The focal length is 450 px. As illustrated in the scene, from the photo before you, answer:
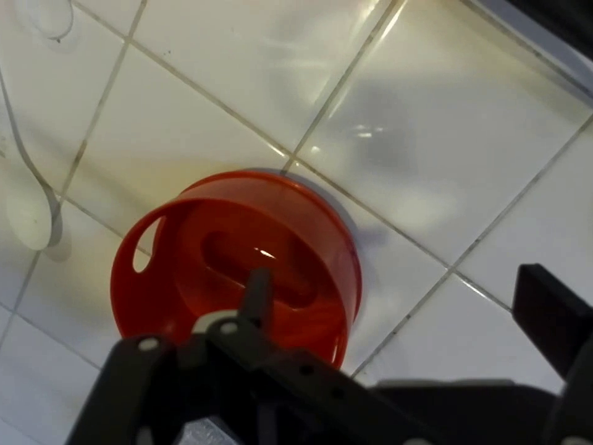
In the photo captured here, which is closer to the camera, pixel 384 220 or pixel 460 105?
pixel 460 105

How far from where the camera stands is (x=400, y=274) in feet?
0.868

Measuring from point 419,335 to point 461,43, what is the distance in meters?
0.166

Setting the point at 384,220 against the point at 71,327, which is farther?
the point at 71,327

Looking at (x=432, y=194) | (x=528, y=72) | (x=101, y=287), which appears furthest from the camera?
(x=101, y=287)

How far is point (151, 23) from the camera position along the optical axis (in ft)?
0.822

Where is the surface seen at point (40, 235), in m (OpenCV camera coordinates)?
(-0.173, 0.009, 0.314)

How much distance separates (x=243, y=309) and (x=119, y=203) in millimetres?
197

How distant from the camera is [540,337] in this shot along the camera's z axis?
0.455 ft

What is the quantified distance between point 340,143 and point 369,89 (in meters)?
0.032

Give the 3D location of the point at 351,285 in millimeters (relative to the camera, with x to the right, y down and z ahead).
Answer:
(27, 31, 223)

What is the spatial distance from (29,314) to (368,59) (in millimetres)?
304

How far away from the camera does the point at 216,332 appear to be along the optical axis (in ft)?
0.374

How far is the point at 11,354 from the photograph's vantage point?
0.364 meters

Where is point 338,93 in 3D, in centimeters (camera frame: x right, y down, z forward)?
(2.2, -6.8, 23.9)

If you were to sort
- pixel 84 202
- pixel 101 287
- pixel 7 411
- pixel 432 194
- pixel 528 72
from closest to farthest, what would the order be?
pixel 528 72, pixel 432 194, pixel 84 202, pixel 101 287, pixel 7 411

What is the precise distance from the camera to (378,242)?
0.261 meters

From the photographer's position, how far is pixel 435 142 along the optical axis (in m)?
0.235

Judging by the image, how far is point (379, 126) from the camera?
9.43 inches

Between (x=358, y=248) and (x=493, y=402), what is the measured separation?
17.8cm

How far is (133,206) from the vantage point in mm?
293

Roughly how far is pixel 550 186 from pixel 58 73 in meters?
0.284

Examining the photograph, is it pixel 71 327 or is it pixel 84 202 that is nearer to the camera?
pixel 84 202
